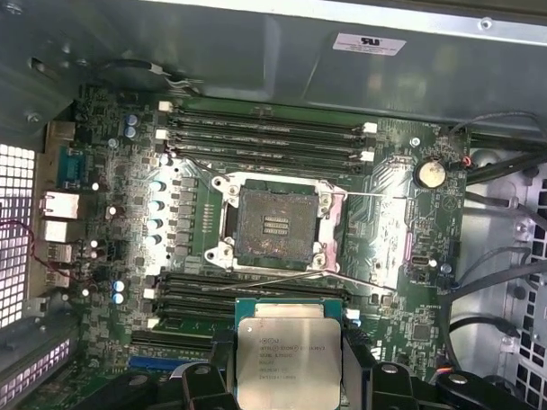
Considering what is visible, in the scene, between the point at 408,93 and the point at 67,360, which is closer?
the point at 408,93

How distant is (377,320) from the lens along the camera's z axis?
278 mm

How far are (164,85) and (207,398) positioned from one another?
0.735 feet

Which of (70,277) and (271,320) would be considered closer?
(271,320)

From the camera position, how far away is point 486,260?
0.293 meters

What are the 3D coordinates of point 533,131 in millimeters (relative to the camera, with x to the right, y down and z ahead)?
(199, -56, 274)

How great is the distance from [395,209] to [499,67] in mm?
127

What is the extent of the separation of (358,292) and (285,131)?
5.37 inches

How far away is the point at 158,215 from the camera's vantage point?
27.0 centimetres

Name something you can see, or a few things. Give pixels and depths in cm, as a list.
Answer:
- motherboard [412, 322]: 27.9 cm
- cpu [288, 363]: 14.2 cm

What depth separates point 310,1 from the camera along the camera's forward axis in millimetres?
123

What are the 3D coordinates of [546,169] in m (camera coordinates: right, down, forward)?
(0.215, -0.028, 0.280)

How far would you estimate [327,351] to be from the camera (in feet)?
0.469

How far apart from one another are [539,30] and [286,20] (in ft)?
0.304

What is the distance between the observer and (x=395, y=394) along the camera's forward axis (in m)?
0.093

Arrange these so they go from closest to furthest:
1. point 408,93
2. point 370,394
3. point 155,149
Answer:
point 370,394
point 408,93
point 155,149

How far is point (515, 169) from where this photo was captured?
28.4cm

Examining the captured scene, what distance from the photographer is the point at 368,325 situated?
27.8cm
